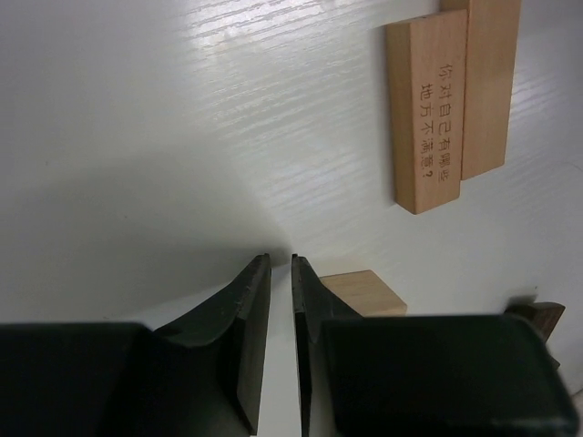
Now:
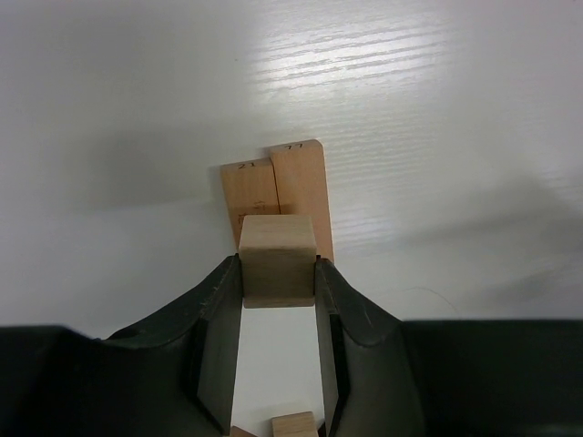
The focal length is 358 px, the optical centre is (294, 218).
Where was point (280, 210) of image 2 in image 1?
[465, 77]
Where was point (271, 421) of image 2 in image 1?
hidden
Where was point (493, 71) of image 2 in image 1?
out of view
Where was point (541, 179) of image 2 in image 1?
out of view
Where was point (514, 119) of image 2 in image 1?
out of view
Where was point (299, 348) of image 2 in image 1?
[452, 261]
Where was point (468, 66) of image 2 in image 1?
out of view
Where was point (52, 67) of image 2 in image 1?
out of view
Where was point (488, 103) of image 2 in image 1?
out of view
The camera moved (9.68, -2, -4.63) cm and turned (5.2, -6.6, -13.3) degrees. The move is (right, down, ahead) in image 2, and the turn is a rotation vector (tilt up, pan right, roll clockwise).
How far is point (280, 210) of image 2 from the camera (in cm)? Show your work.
Match in image 1: (465, 77)
Lens distortion: small
Corrected for the turn = (465, 77) rotated by (-5.2, 6.6, 13.3) degrees = (539, 154)
Disparity in x = 539 - 280 = 259 px
Pixels from centre = 539 - 294 = 245 px
Depth = (focal length · move right - pixels from centre · move ahead) / disparity = (358 · 9.68 - 245 · (-4.63)) / 259 = (3465.44 - (-1134.35)) / 259 = 4599.79 / 259 = 17.8 cm
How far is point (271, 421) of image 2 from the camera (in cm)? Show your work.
Match in image 1: hidden, so can't triangulate
Depth by eye ≈ 25.2 cm
